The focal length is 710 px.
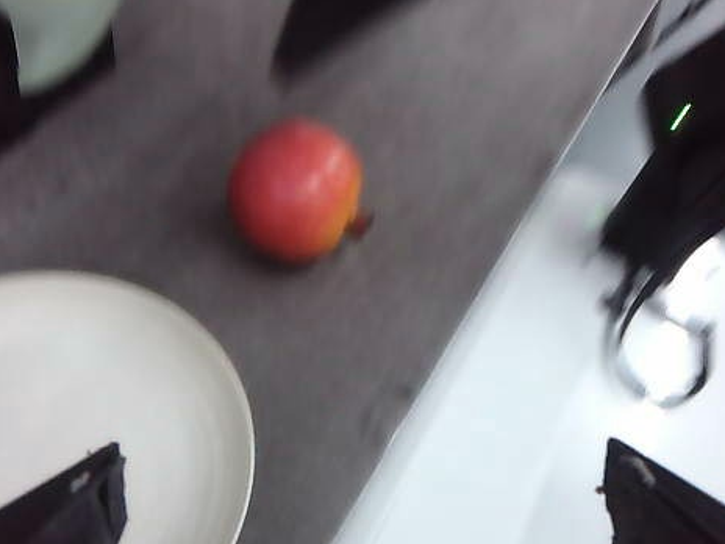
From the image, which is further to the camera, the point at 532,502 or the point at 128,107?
the point at 128,107

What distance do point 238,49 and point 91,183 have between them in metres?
0.17

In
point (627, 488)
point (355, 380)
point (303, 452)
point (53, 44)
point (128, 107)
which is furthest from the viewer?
point (128, 107)

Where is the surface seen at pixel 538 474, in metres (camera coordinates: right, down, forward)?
(0.100, 0.115, 0.401)

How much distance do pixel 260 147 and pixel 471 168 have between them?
18.2 cm

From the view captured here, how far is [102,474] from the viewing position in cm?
11.0

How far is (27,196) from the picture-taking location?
442 mm

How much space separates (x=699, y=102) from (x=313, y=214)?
0.21 m

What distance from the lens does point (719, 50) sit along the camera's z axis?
35.8 centimetres

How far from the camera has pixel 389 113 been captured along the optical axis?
0.56 metres

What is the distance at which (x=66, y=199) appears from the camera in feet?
1.46

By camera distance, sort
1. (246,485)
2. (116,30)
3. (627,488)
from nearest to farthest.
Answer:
(627,488)
(246,485)
(116,30)

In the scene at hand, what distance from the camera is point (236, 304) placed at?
42.7 cm

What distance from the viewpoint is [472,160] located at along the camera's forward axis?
0.54m

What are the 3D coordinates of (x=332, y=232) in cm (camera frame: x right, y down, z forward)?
(-1.8, -2.4, 42.9)

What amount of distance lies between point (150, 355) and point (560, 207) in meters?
0.32

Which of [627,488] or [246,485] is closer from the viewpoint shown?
[627,488]

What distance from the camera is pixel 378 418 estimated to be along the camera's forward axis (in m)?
0.40

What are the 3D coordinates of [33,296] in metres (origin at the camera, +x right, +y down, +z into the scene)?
(-0.175, 0.013, 0.381)

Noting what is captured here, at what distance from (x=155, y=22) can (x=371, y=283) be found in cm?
28.0

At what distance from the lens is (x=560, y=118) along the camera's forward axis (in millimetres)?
593

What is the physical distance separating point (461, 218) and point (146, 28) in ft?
0.93

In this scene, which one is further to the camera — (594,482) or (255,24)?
(255,24)
